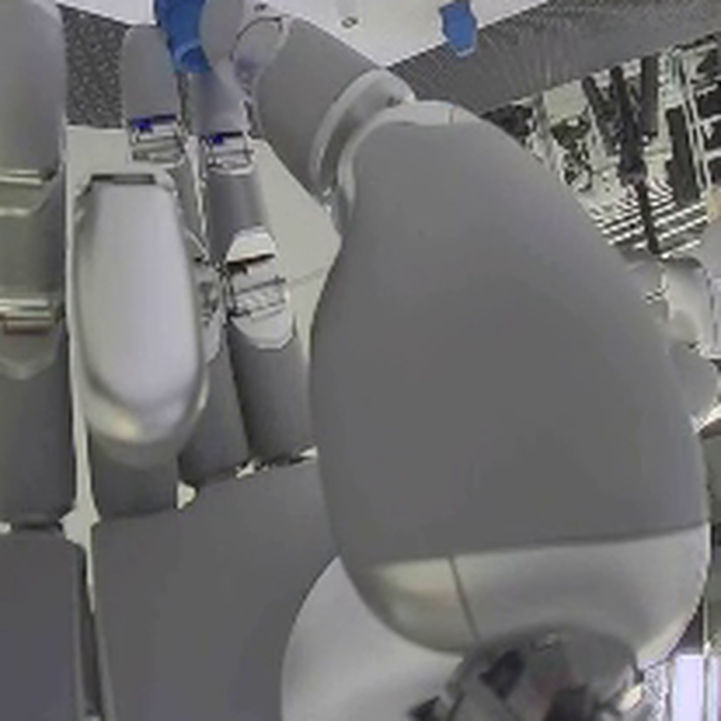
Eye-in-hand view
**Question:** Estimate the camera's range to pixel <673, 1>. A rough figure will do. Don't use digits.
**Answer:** thirty-two centimetres

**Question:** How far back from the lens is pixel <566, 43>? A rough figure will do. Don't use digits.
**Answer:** thirty-eight centimetres

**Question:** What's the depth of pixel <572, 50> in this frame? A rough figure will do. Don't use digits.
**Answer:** forty-one centimetres

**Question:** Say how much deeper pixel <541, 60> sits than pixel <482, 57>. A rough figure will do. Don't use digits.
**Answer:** six centimetres

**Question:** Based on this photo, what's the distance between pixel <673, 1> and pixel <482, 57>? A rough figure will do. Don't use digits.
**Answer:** twenty centimetres

